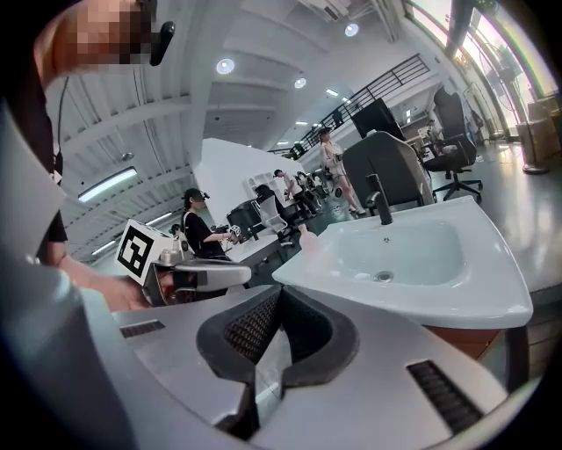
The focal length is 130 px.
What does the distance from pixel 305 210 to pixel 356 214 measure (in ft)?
5.742

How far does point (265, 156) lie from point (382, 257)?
16.668 feet

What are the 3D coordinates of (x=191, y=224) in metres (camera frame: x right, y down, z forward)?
(-0.853, 0.068, 1.102)

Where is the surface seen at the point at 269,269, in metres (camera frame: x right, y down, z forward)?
(-0.148, 0.587, 1.424)

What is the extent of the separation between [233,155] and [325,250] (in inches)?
170.71

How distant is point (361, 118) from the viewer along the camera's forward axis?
1.027m

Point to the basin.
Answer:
(413, 255)

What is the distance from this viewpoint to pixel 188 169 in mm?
2748

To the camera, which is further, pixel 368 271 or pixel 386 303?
pixel 368 271

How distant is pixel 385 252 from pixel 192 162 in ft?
11.075

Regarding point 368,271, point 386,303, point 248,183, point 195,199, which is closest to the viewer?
point 386,303

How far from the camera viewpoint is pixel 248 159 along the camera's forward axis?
4136 millimetres

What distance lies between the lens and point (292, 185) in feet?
11.541

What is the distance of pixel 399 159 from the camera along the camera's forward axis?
51.1cm

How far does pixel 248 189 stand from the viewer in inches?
147.29

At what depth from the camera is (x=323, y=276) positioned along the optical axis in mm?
333

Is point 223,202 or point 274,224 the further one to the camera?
point 223,202

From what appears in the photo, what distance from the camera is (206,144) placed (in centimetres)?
336.6
